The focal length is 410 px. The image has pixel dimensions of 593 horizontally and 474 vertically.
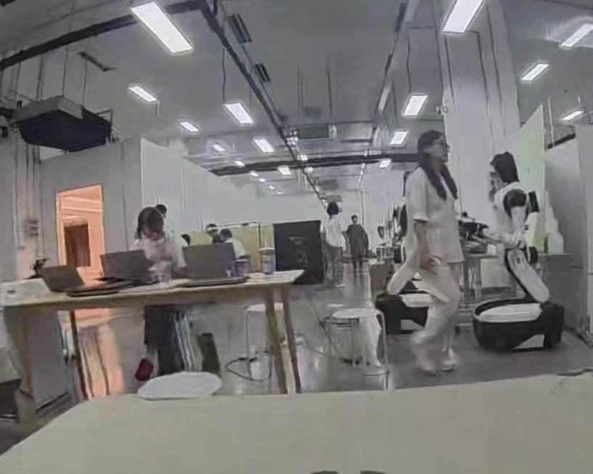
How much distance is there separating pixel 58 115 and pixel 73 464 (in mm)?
6373

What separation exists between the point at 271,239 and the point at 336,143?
259.8 cm

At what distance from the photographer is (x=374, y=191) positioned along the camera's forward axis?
26.013 ft

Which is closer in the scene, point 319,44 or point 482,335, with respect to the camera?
point 482,335

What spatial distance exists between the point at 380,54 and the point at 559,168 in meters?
5.238

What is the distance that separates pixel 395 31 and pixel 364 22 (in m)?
0.596

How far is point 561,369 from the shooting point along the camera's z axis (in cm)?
221.7

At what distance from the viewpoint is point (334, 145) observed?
8.773 meters

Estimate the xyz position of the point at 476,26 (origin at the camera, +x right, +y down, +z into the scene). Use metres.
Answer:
(2.648, -3.377, 5.574)

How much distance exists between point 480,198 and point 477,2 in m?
2.805

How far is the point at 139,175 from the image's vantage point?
22.343 feet

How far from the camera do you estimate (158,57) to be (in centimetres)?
721.9

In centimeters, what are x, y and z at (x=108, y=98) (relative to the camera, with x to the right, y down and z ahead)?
(-376.7, -283.9, 759.8)

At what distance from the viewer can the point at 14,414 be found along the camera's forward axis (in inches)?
66.11

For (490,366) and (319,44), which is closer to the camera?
(490,366)

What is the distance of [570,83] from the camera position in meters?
6.732

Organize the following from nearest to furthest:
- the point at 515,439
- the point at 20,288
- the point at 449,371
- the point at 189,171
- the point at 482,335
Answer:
1. the point at 515,439
2. the point at 20,288
3. the point at 449,371
4. the point at 482,335
5. the point at 189,171

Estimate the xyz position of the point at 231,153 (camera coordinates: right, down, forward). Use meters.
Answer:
(-1.389, -1.770, 8.659)

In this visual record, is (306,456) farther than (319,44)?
No

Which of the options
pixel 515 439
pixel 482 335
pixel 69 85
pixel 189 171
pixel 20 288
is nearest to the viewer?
pixel 515 439

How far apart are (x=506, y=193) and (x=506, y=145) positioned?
3236 millimetres

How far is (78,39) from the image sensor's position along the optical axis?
4322 mm

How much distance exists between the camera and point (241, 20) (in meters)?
6.647
